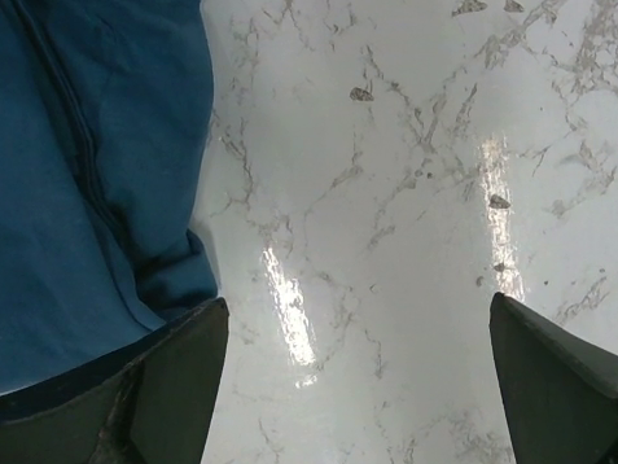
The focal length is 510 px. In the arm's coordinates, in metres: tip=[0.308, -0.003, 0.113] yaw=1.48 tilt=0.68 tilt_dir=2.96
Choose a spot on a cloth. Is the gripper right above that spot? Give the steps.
Cloth: pixel (77, 82)
Going straight down, the gripper lands at: (344, 239)
Gap right in the image ~ -0.105 m
Gap up in the image ~ 0.072 m
Image right, in the arm's axes = (cos(yaw), sin(yaw)) = (cos(1.48), sin(1.48)) = (0.091, 0.996)
Image up, in the arm's axes = (-sin(yaw), cos(yaw)) = (-0.996, 0.091)
Move = gap right * image right + gap up * image up = -0.105 * (0.091, 0.996) + 0.072 * (-0.996, 0.091) = (-0.081, -0.098) m
Goal = tip + move = (0.308, -0.003) + (-0.081, -0.098) = (0.227, -0.101) m
Length of the move = sqrt((-0.081)**2 + (-0.098)**2) = 0.127 m
Lined up (within 0.02 m)? 0.127 >= 0.02, so no
